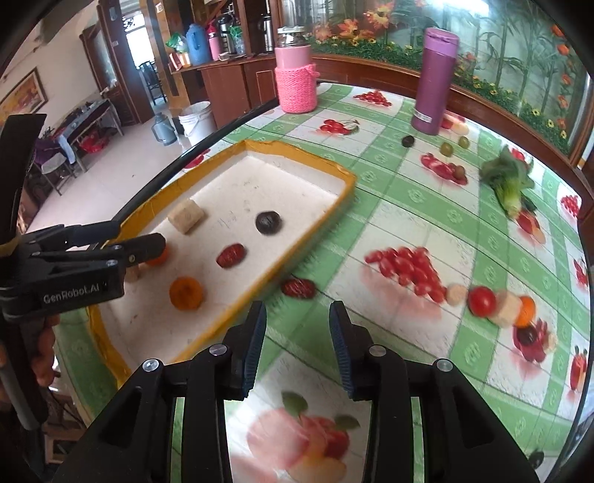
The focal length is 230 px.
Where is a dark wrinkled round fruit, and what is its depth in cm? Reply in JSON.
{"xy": [269, 222], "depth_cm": 22.6}
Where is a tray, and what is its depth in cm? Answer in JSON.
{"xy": [250, 178], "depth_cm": 29.2}
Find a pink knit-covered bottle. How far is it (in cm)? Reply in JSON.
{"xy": [296, 74], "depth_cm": 32.5}
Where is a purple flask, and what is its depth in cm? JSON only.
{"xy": [434, 77], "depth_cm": 25.5}
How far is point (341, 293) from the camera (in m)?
0.199
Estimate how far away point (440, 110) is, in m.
0.300
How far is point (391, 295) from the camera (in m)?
0.193
